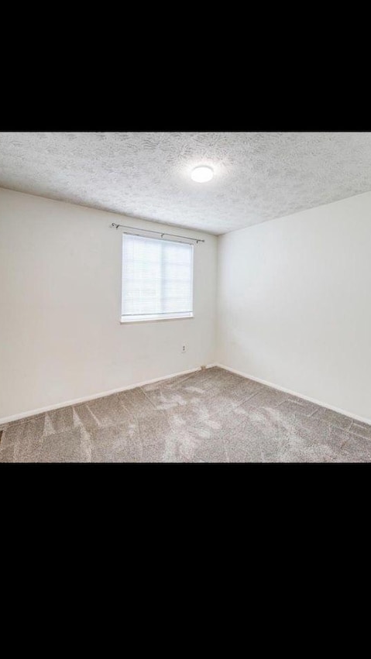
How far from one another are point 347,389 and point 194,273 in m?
2.35

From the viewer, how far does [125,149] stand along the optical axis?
1.63 metres

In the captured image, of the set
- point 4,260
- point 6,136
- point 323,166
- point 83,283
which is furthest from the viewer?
point 83,283

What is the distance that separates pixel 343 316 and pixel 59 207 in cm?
317

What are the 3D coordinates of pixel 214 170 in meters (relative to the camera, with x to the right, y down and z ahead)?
(0.23, -1.28, 1.94)

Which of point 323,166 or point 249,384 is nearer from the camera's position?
point 323,166

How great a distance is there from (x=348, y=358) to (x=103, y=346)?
2663 mm

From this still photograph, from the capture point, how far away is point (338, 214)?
260 cm

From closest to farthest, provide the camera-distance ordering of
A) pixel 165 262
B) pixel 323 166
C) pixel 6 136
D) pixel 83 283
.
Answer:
pixel 6 136 → pixel 323 166 → pixel 83 283 → pixel 165 262

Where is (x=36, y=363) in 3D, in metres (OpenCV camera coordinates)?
(-1.51, 0.32, 2.67)

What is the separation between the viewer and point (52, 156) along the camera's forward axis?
1.74 meters

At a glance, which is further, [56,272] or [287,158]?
[56,272]

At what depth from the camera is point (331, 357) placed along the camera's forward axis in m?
2.88

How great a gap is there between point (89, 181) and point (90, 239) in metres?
0.76

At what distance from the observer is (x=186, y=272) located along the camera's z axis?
3774 mm

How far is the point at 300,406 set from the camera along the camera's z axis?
2924mm

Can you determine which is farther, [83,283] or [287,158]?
[83,283]

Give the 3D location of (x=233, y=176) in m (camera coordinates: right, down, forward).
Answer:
(0.40, -1.30, 2.03)

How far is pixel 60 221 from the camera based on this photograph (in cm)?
260

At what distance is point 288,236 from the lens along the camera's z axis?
3084 millimetres

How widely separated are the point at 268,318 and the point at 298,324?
0.42 meters

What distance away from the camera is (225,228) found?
3.62 m

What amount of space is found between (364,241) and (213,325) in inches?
91.3
